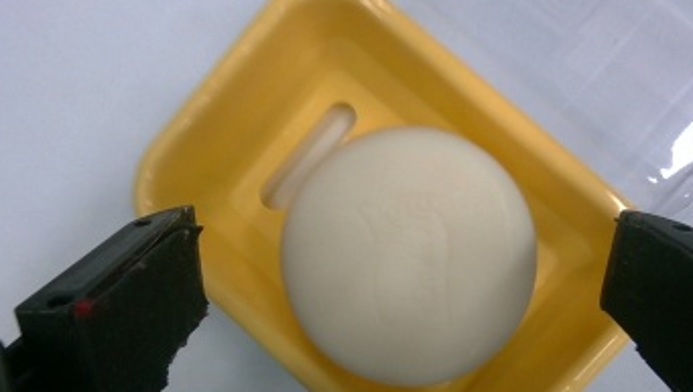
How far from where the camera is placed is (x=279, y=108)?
5.56 inches

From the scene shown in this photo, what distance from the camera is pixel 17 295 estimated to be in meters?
0.169

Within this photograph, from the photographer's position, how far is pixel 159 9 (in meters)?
0.165

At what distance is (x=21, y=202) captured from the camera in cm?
17.0

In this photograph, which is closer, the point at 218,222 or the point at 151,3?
the point at 218,222

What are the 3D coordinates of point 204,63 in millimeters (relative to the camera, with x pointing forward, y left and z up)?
(162, 51, 47)

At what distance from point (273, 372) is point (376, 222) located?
3.30 inches

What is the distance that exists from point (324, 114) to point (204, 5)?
0.064 metres

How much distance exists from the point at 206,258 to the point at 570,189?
0.328 feet

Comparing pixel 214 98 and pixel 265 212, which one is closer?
pixel 214 98

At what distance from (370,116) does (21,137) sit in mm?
134

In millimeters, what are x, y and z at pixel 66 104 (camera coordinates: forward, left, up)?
(169, 104, 34)

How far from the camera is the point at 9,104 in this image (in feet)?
0.566

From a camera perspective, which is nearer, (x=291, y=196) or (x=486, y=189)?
(x=486, y=189)

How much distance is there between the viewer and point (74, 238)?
0.546 feet

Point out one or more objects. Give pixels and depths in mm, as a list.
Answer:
- yellow dish (236,143): 139 mm
- white ball (409,252): 101 mm

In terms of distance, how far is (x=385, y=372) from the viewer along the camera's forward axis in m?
0.102

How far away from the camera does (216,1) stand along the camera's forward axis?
16.2cm
